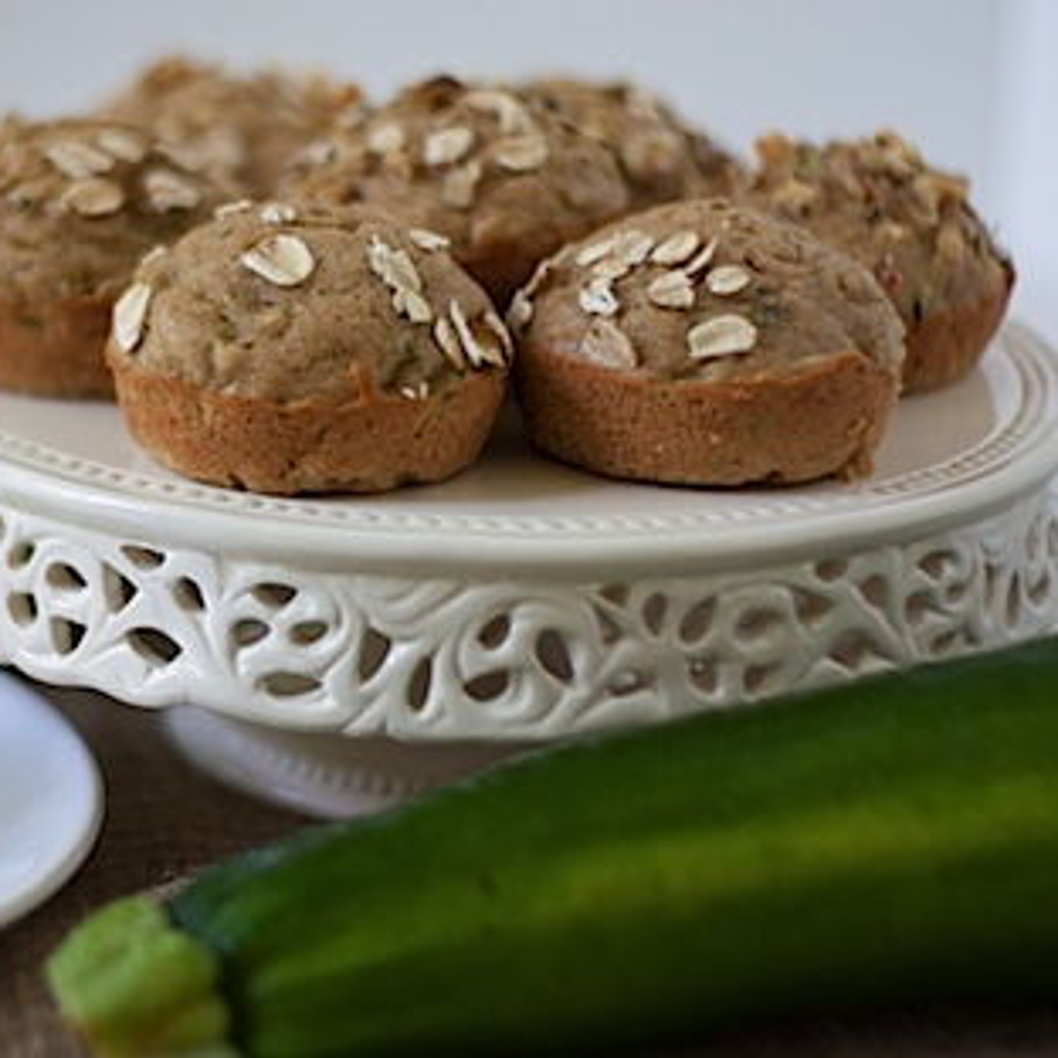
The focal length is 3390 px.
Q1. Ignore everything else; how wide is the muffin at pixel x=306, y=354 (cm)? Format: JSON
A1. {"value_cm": 7.3}

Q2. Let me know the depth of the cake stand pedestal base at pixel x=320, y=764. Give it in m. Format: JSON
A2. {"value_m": 0.670}

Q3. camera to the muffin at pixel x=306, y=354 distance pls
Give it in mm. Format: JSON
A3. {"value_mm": 617}

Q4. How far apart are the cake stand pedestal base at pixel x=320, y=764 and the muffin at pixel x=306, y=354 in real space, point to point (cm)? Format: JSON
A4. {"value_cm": 9.5}

